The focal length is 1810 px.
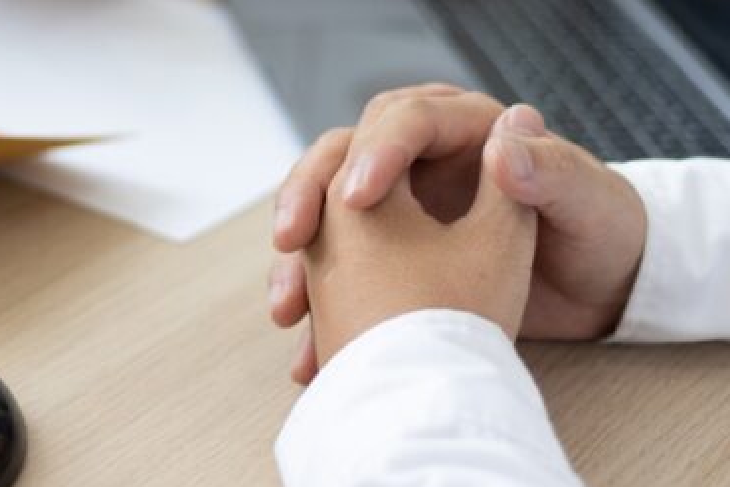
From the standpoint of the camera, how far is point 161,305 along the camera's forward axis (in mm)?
894

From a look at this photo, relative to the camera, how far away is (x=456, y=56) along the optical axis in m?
1.21

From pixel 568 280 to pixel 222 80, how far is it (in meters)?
0.38

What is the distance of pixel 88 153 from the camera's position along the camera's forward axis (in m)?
1.04

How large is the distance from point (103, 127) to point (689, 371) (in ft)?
1.31

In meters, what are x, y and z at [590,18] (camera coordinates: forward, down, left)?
(1.29, -0.16, -0.16)

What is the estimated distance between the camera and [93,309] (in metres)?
0.88

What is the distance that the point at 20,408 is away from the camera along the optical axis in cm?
80

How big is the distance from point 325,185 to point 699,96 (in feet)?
1.37

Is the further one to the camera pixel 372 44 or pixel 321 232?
pixel 372 44

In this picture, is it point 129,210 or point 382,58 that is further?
point 382,58

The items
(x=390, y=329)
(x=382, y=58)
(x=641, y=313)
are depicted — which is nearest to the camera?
(x=390, y=329)

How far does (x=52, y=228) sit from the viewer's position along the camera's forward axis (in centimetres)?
96

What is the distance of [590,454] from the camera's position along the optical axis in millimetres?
801

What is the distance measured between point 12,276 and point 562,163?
0.93 feet

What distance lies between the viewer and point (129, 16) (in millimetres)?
1262

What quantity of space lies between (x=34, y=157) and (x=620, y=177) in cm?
34

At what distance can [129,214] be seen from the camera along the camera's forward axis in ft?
3.22

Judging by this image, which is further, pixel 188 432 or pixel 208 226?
pixel 208 226

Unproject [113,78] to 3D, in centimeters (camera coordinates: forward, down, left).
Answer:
(116, -11, 16)

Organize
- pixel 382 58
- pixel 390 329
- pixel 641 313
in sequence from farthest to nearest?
pixel 382 58, pixel 641 313, pixel 390 329

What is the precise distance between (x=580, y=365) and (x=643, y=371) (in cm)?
3

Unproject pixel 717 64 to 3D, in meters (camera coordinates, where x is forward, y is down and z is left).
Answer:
(1.22, -0.12, -0.23)
